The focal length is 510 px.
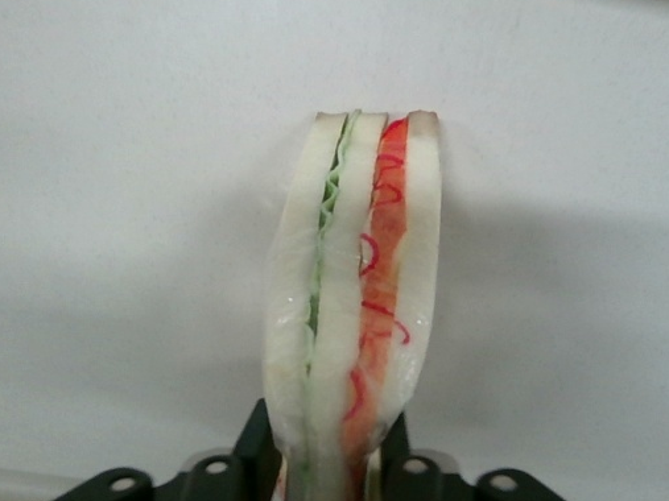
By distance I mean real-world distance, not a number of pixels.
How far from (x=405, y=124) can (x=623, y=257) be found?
106 millimetres

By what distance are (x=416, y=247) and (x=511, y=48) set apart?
0.10 m

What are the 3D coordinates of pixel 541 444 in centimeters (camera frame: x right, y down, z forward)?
(9.6, 9.0, 22.8)

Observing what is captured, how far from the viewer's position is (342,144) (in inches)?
6.81

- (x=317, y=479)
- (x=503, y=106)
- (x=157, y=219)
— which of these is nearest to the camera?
(x=317, y=479)

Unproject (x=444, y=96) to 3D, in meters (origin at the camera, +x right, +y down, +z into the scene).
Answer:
(0.042, -0.058, 0.192)

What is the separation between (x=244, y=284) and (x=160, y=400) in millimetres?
70

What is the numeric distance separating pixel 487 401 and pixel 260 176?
139 millimetres

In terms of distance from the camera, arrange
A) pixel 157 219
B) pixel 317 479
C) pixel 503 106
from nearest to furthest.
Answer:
pixel 317 479, pixel 503 106, pixel 157 219

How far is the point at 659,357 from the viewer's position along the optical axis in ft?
0.70

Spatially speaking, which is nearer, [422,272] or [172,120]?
[422,272]

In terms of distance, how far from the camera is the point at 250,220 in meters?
0.21

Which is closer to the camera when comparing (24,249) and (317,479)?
(317,479)

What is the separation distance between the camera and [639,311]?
0.684ft

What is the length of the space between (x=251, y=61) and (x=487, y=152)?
0.10 m

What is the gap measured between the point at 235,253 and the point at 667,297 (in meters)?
0.18

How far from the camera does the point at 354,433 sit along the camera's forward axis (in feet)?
0.42

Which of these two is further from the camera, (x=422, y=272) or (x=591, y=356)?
(x=591, y=356)

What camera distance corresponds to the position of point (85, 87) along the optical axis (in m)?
0.20

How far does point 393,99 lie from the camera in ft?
0.64

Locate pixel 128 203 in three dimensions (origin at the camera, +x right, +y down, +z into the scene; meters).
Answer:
(-0.082, -0.019, 0.212)

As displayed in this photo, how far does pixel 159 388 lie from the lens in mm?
233

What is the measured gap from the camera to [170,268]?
8.57 inches
